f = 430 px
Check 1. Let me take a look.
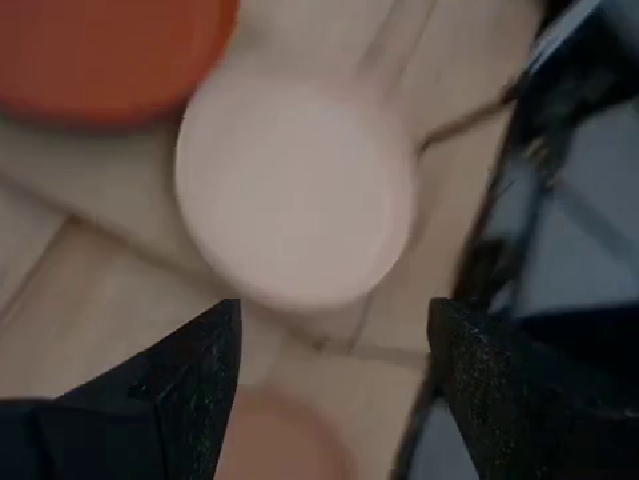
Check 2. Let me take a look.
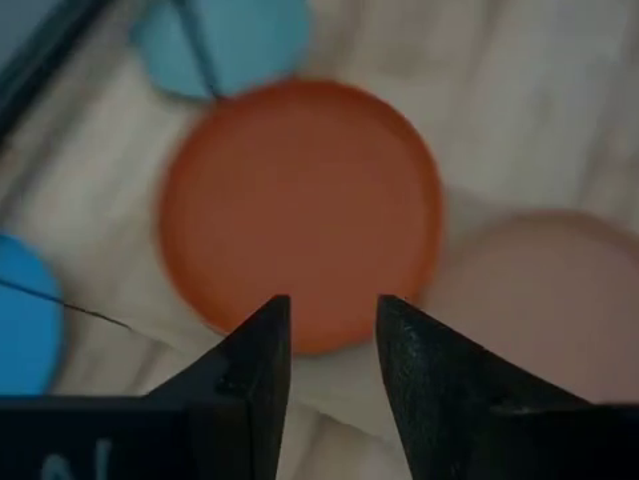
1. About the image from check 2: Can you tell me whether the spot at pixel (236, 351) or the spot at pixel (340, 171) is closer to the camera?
The spot at pixel (236, 351) and the spot at pixel (340, 171) differ in depth, and the closer of them is the spot at pixel (236, 351).
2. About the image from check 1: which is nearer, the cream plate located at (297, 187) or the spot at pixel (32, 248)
Looking at the cream plate located at (297, 187) and the spot at pixel (32, 248), what sits nearer the lens is the spot at pixel (32, 248).
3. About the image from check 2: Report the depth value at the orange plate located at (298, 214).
The distance between the lens and the orange plate located at (298, 214) is 12.3 in.
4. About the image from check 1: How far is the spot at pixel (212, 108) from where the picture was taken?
The distance between the camera and the spot at pixel (212, 108) comes out to 12.6 in.
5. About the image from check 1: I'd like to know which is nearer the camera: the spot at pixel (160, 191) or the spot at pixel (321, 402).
Looking at the spot at pixel (160, 191) and the spot at pixel (321, 402), what sits nearer the lens is the spot at pixel (160, 191).
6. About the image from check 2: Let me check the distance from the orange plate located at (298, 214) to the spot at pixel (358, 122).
The real-world distance between the orange plate located at (298, 214) and the spot at pixel (358, 122) is approximately 3.4 in.
